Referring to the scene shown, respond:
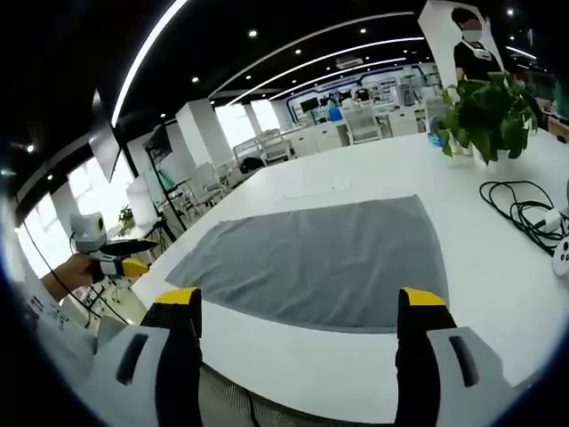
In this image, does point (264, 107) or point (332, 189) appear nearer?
point (332, 189)

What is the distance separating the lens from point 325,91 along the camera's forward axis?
18.592 feet

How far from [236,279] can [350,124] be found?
2784mm

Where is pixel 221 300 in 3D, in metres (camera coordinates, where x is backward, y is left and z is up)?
(-0.345, 0.153, -0.193)

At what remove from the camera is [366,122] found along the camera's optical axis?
2.446 m

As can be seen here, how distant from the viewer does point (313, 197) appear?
0.625 meters

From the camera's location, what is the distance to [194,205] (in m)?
2.966

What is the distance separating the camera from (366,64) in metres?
4.934

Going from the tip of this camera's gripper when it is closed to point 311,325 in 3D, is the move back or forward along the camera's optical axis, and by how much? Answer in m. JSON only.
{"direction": "forward", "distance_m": 0.114}

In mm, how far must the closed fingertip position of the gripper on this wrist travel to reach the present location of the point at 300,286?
209

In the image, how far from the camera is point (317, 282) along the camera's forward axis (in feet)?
1.023

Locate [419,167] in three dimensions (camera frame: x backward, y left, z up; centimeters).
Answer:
(-53.2, -42.4, 13.9)

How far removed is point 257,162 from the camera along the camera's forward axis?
9.513 feet

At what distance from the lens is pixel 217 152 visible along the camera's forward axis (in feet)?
14.589

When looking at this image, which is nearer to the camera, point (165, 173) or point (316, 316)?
point (316, 316)

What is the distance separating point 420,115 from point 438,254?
2684mm

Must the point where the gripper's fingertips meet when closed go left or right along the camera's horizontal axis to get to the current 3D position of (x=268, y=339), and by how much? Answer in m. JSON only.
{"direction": "left", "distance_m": 0.052}

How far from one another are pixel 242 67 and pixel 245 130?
252.7cm

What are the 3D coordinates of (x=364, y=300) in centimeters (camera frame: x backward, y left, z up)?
(-24.6, -10.4, -13.7)

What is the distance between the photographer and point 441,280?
206 mm

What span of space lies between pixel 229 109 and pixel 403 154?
609.5 cm

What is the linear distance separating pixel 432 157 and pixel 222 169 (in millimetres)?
3964

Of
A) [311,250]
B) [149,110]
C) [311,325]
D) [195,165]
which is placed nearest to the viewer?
[311,325]

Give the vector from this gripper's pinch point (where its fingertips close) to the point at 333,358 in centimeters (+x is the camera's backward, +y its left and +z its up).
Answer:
(-5.4, -3.9, -13.7)

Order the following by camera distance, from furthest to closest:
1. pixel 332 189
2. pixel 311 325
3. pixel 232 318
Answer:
pixel 332 189, pixel 232 318, pixel 311 325

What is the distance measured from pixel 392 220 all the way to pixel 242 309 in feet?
1.179

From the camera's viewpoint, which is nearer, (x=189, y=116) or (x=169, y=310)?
(x=169, y=310)
